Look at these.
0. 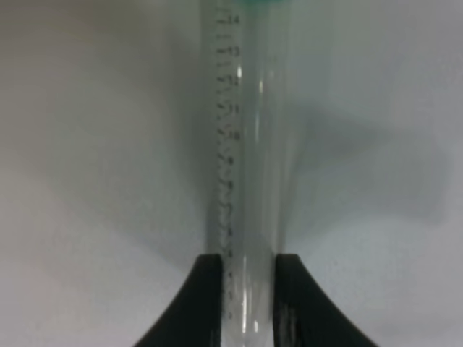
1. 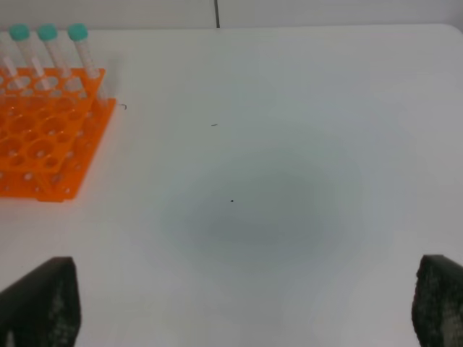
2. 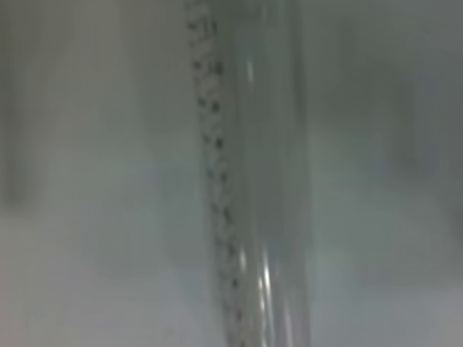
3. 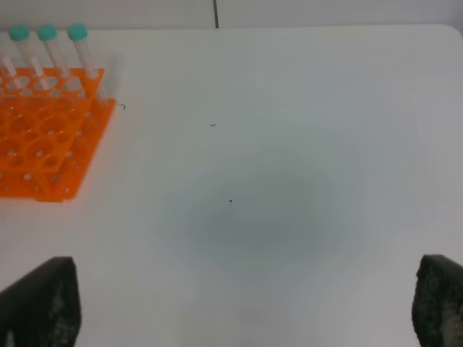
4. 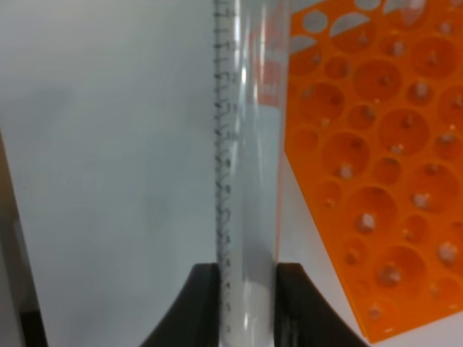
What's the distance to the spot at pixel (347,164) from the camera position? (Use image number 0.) Its depth is about 13.1 cm.
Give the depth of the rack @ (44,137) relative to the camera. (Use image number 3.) The camera is 47.8 cm from the rack @ (44,137).
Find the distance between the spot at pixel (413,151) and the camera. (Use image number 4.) Somewhere near 28.9 cm.
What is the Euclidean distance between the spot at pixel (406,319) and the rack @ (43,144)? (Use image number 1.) It comes to 40.1 cm.
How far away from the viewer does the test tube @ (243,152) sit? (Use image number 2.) About 14.9 cm from the camera.
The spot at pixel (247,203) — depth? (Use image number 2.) Estimated at 15.1 cm.
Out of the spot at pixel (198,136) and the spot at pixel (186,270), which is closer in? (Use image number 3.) Should be the spot at pixel (186,270).
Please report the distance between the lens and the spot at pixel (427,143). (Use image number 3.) Estimated at 52.4 cm.
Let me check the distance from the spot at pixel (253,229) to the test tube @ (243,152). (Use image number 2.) Roughly 1.6 cm in a straight line.
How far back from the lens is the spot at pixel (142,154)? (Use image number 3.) The camera is 53.3 cm from the spot at pixel (142,154).
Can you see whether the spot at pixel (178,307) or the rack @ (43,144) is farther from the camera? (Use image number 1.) I'd go with the rack @ (43,144).
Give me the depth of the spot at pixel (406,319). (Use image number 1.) Maybe 38.0 cm.
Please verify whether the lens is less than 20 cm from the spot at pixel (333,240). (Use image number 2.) yes
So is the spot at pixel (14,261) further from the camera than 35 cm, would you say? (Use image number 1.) yes
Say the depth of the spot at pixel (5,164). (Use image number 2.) I'd say 14.9 cm.
